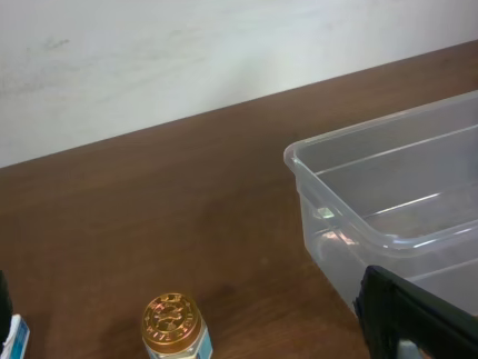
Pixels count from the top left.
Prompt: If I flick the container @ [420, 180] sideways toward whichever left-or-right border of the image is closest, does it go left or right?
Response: right

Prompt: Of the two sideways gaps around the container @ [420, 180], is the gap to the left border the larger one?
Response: yes

